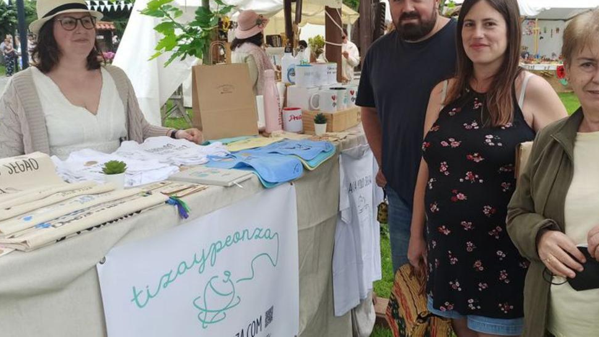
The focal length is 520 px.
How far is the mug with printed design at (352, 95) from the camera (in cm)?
320.5
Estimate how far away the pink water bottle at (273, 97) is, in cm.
283.4
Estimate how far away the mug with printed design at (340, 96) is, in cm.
304.7
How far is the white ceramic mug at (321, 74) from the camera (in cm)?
314.5
